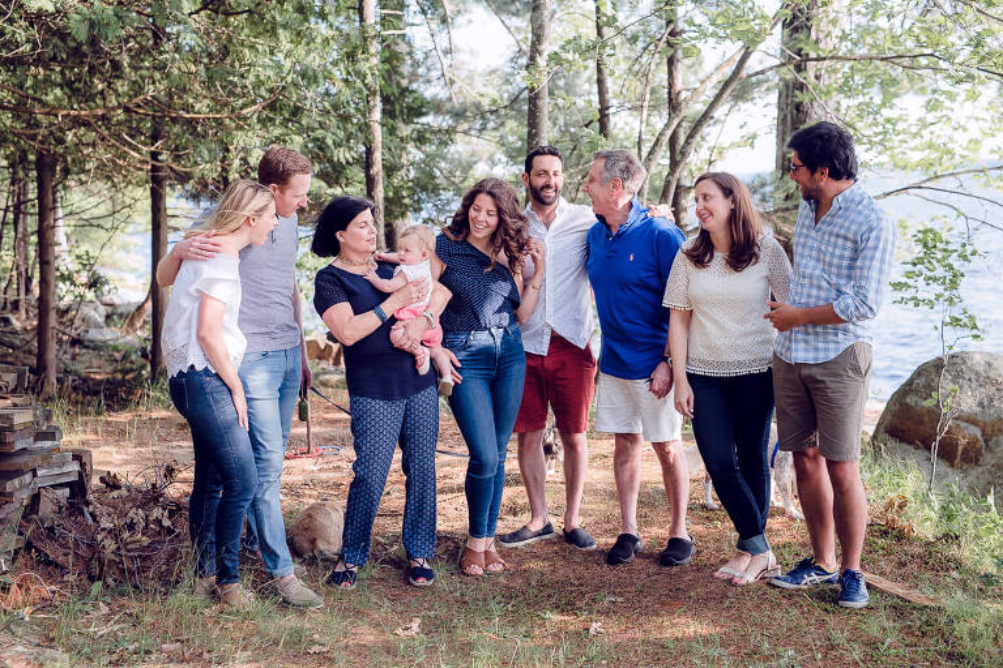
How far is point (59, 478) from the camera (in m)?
4.152
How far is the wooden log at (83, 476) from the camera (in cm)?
434.0
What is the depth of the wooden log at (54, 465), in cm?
416.4
